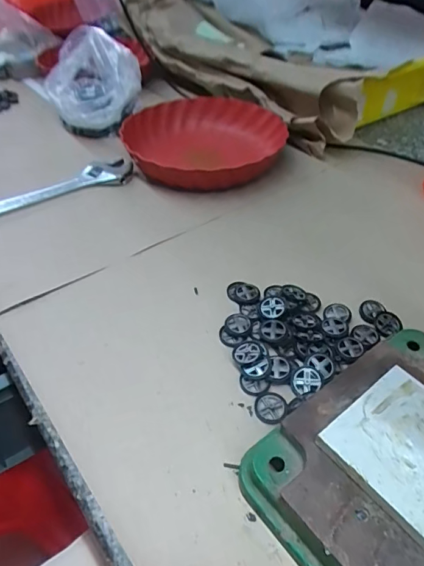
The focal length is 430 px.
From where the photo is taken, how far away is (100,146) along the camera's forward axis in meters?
0.710

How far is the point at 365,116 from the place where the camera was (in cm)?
74.9

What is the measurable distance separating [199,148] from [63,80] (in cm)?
29.3

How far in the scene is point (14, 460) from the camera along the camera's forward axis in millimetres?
569

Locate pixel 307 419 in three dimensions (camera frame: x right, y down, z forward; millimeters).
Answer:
(70, 100, 318)

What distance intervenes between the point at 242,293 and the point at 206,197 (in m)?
0.197

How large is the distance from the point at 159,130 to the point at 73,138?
0.155 metres

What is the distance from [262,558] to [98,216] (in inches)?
18.06

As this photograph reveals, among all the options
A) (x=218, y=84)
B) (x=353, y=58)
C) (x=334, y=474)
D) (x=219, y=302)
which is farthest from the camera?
(x=353, y=58)

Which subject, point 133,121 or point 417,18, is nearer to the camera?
point 133,121

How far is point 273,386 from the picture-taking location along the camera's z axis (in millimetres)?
381

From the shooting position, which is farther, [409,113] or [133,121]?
[409,113]

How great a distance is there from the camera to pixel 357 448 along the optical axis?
291 mm

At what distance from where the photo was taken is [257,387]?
0.381 metres

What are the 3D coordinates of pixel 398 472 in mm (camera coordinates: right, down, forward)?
(120, 122, 279)

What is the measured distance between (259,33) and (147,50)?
267 millimetres

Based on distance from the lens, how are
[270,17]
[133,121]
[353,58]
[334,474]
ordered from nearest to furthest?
1. [334,474]
2. [133,121]
3. [353,58]
4. [270,17]

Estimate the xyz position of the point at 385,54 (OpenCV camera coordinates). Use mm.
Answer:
(349, -459, 873)

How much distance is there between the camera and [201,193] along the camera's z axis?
1.991 ft

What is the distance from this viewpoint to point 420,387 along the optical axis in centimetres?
32.6

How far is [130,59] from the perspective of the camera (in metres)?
0.680

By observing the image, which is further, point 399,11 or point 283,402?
point 399,11

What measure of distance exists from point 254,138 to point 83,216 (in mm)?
309
